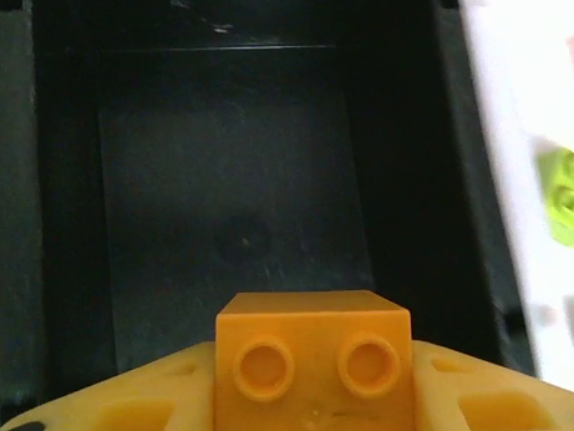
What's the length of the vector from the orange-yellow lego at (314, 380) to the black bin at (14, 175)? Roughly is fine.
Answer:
8 centimetres or so.
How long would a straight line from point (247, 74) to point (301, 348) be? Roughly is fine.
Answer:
approx 14 centimetres
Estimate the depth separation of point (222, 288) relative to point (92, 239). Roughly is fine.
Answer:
by 3 centimetres
